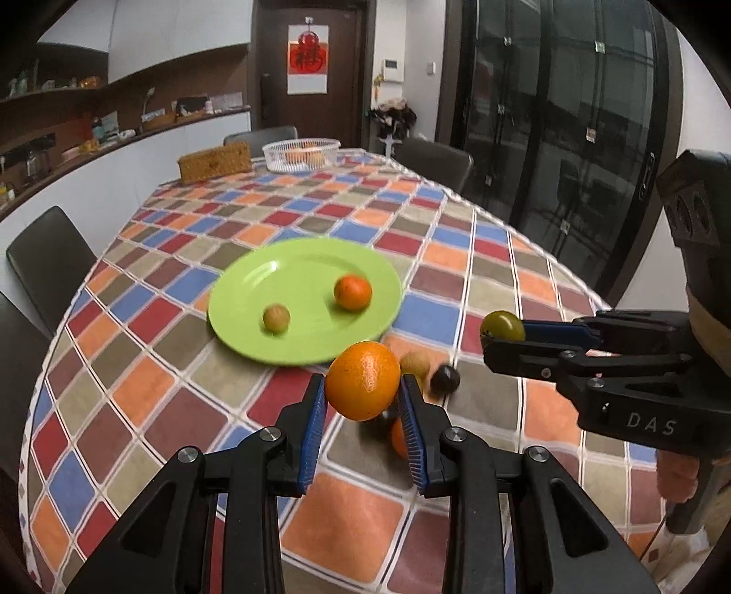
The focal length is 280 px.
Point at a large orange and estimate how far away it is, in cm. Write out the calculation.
Position in the image: (361, 380)
Opposite edges: (335, 408), (392, 352)
Size in pixels = sqrt((392 - 335)**2 + (408 - 352)**2) = 80 px
Actual size ~ 3.3 cm
Depth = focal length * actual size / size in pixels = 280 * 3.3 / 80 = 11.6 cm
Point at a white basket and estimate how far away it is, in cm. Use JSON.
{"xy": [303, 153], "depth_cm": 75.3}
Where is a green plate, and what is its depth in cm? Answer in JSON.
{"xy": [295, 273], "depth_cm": 35.2}
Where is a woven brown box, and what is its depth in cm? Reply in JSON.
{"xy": [229, 159], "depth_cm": 76.2}
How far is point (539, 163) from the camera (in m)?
1.110
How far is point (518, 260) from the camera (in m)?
0.429
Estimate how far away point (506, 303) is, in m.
0.337
